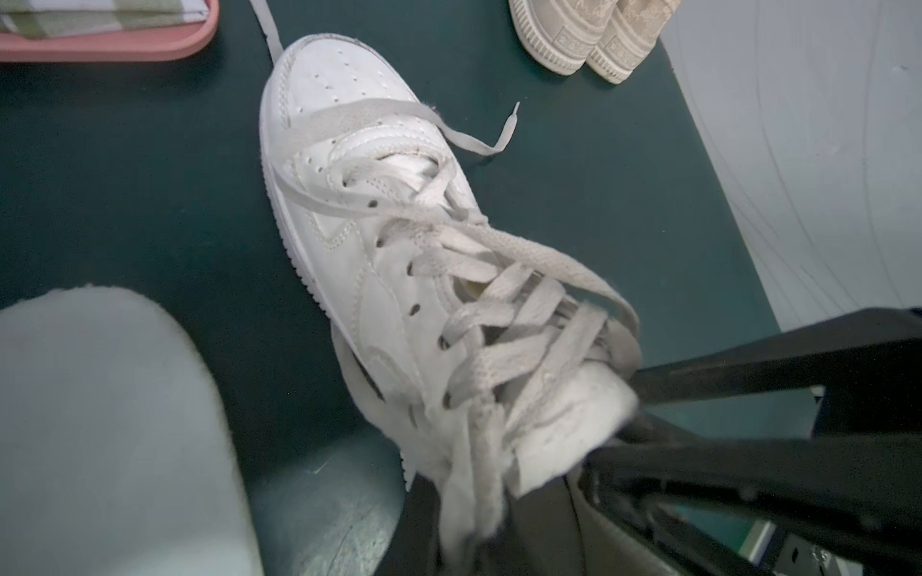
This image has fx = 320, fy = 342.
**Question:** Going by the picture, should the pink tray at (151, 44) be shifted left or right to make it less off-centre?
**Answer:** right

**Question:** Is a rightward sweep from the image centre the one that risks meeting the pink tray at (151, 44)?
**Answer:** no

